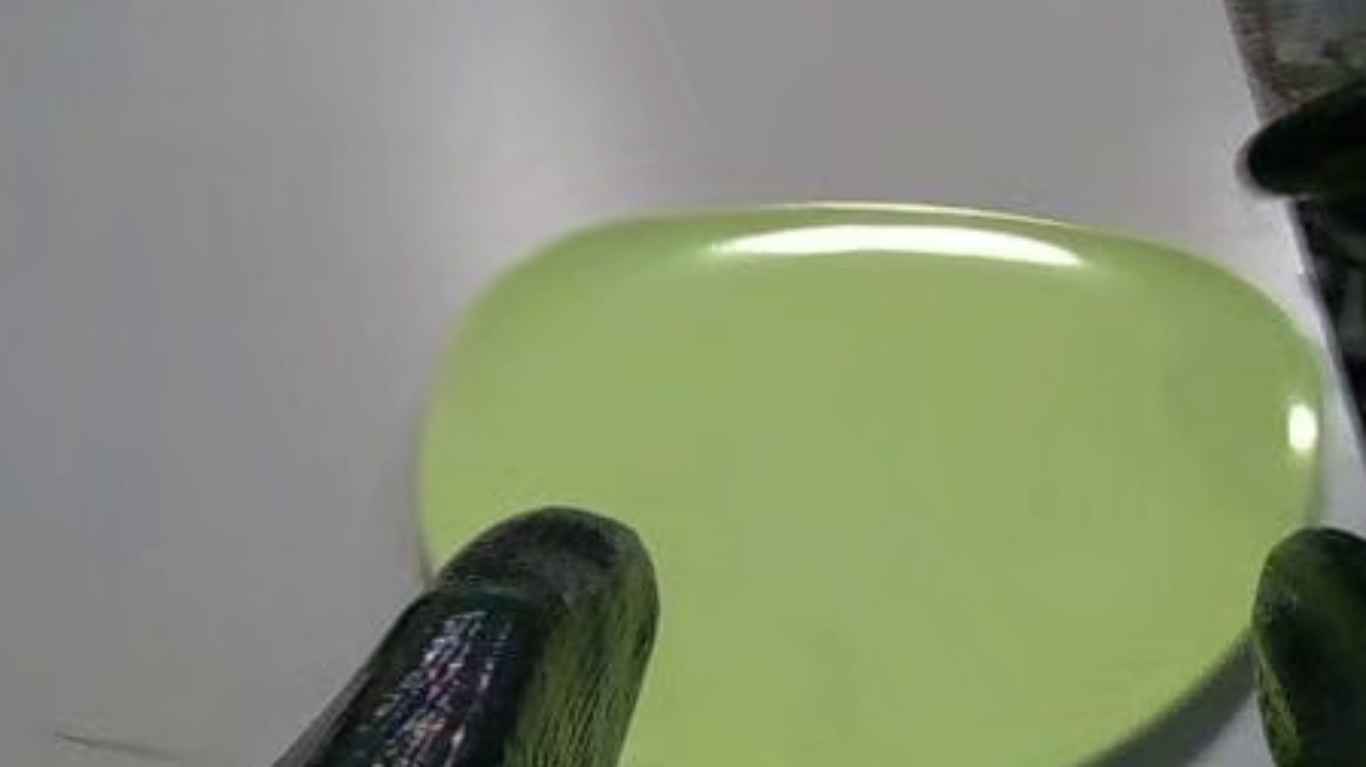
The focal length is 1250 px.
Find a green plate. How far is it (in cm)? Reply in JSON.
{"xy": [959, 476], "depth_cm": 30.5}
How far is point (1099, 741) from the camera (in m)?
0.23
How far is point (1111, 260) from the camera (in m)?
0.36
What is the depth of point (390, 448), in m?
0.32
